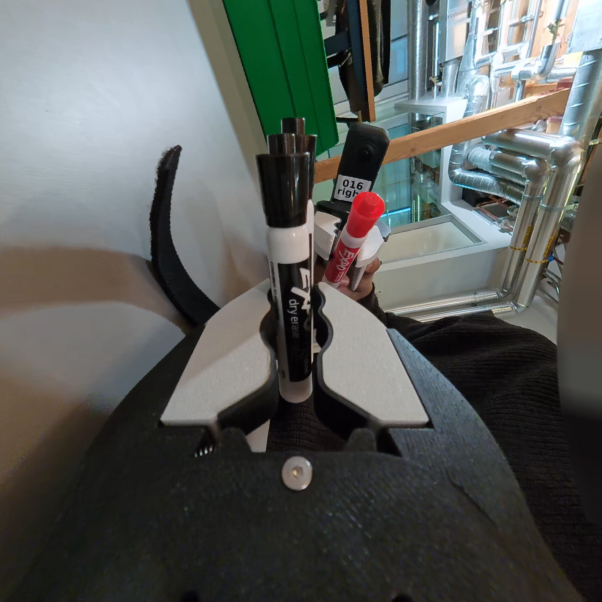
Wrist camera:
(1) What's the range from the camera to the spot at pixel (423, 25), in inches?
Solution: 155.4in
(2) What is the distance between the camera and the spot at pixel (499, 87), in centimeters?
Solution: 311.0cm
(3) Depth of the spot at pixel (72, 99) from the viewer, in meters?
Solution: 0.091m
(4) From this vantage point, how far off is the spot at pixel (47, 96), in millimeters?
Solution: 83mm
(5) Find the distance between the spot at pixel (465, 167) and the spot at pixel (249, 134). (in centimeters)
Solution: 444.6cm
